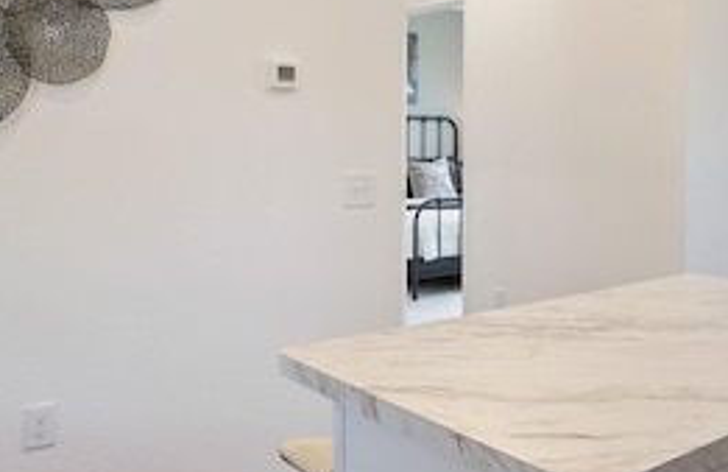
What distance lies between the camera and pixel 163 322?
294 cm

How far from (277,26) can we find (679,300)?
1.71 meters

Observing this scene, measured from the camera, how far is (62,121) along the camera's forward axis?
107 inches

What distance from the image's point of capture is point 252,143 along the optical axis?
3.01m

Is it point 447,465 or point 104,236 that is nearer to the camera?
point 447,465

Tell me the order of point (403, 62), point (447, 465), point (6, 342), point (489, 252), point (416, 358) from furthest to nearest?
point (489, 252), point (403, 62), point (6, 342), point (416, 358), point (447, 465)

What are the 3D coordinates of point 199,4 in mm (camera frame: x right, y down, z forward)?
(-508, -747, 2871)

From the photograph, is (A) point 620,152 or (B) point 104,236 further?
(A) point 620,152

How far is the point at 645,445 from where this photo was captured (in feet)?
3.54

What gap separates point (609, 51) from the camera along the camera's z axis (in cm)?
368

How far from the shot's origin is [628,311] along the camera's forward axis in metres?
1.86

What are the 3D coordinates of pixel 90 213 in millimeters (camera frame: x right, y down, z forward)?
(-770, -81, 2784)

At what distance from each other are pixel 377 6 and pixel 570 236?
147 cm

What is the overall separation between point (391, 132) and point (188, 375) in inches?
42.2

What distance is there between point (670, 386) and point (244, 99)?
6.56 feet

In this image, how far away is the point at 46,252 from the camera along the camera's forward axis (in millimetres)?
2737

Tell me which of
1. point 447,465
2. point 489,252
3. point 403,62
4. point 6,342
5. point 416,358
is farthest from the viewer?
point 489,252

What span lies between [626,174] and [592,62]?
55 centimetres

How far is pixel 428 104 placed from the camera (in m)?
8.22

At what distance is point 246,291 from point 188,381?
0.32 m

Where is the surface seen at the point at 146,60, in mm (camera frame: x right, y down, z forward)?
(-644, -550, 2811)

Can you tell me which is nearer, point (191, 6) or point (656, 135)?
point (191, 6)

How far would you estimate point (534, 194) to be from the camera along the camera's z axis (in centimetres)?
417
